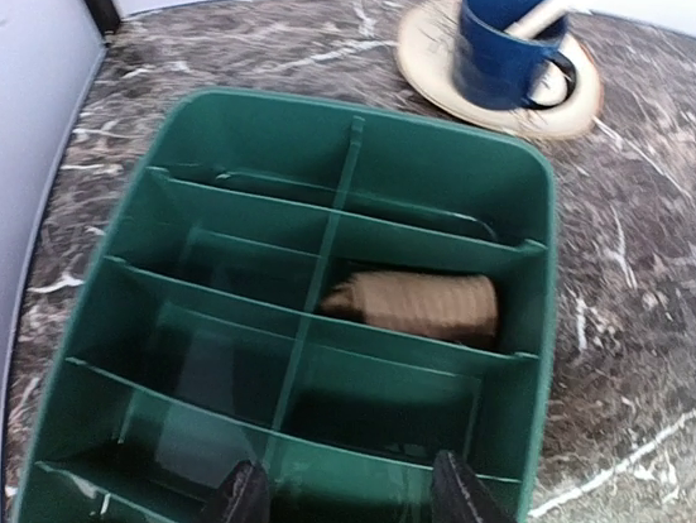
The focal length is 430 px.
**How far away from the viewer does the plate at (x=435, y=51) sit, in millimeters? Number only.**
367

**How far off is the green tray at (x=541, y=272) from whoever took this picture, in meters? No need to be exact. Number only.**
0.21

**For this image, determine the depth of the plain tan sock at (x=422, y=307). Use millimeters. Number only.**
237

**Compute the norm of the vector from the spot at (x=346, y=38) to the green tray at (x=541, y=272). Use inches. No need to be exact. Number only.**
12

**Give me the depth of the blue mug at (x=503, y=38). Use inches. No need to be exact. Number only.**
10

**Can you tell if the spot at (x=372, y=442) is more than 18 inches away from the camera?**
no

